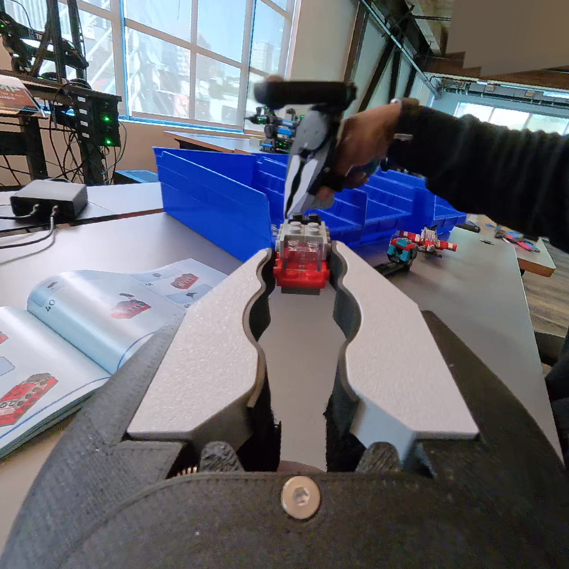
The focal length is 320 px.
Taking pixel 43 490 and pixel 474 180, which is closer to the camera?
pixel 43 490

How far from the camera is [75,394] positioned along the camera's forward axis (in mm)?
202

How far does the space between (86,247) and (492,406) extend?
444 millimetres

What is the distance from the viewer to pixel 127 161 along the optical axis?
9.315ft

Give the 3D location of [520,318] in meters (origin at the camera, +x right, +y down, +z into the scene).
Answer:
(0.327, 0.046, 0.426)

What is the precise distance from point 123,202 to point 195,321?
56.0 centimetres

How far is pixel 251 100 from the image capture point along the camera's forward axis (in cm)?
392.6

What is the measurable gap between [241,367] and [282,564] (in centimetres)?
4.0

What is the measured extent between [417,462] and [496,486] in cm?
1.3

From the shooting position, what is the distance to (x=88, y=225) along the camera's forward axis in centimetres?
45.6

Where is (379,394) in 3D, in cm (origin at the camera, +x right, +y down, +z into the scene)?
(2.1, 2.4, 7.0)

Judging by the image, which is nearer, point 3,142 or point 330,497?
point 330,497

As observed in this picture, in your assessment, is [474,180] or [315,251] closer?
[315,251]

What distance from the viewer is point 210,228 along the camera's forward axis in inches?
18.42

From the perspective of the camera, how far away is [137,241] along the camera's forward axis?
43.7 cm

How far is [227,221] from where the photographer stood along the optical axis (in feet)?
1.406

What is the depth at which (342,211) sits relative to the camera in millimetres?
526
